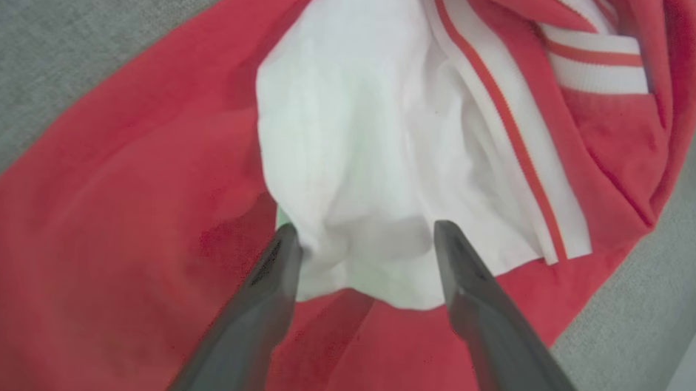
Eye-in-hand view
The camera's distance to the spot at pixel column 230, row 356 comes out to 6.8 centimetres.
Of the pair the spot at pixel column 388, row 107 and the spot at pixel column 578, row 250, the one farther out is the spot at pixel column 578, row 250.
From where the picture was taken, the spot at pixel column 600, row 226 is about 13.2 centimetres away.
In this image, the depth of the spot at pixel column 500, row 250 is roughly 14.5 centimetres.
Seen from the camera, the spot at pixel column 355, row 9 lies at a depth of 12.3 centimetres.
